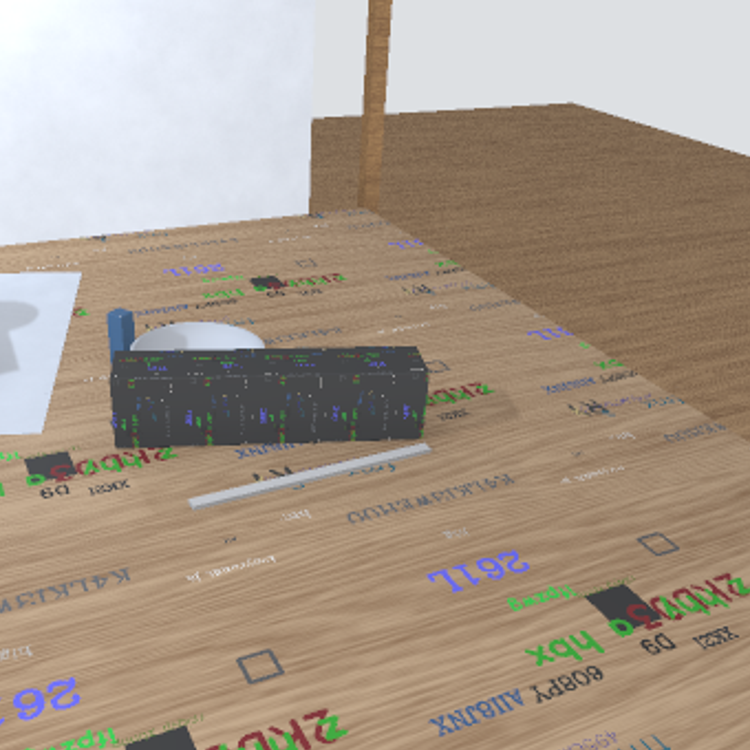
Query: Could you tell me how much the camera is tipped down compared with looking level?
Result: 27 deg
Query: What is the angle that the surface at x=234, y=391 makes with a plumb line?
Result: 0 deg
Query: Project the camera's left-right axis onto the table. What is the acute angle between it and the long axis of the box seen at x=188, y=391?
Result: 10 deg
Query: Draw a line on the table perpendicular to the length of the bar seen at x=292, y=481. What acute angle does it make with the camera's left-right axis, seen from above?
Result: 59 deg
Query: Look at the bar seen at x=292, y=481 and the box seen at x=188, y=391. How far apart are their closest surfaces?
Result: 1 cm
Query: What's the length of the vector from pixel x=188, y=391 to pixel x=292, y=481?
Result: 11 cm
